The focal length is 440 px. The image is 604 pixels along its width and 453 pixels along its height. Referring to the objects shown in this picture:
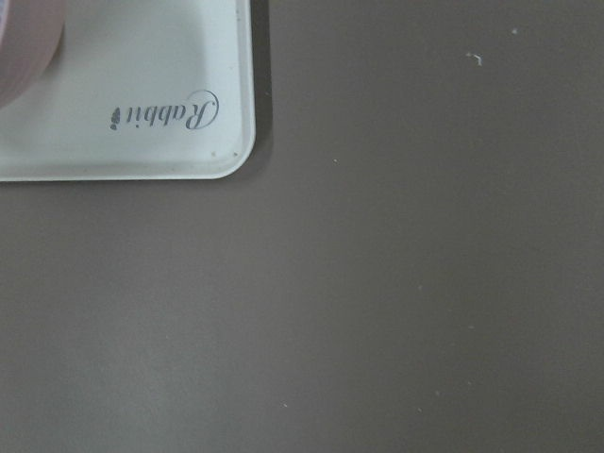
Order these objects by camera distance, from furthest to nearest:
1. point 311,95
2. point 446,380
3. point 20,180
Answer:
point 20,180 → point 446,380 → point 311,95

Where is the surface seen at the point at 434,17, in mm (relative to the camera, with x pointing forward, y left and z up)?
(280, -84, 135)

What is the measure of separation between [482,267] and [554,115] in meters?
0.110

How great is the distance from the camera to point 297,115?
0.310 metres

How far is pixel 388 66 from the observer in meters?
0.292

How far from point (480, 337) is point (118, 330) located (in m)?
0.296

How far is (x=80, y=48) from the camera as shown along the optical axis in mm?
323

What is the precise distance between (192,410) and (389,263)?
217mm

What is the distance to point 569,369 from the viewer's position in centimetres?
31.6

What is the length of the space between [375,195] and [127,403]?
0.948 feet

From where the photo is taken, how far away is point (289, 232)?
1.085 feet

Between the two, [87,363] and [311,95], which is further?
[87,363]

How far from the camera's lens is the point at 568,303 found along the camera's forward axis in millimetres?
306

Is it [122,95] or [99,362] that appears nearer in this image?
[122,95]

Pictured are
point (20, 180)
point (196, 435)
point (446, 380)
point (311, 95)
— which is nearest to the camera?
point (311, 95)

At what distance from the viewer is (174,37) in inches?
12.09

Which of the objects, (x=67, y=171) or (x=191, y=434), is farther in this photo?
(x=191, y=434)

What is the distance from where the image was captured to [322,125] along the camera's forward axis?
30.8 centimetres

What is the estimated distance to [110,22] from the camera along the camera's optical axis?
1.028 ft

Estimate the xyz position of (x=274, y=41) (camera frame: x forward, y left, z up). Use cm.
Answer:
(30.1, 1.9, 12.9)

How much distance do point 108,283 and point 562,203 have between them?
13.85 inches

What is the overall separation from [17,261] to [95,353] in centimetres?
10.5

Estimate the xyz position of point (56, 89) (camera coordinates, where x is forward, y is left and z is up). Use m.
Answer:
(0.333, 0.187, 0.107)
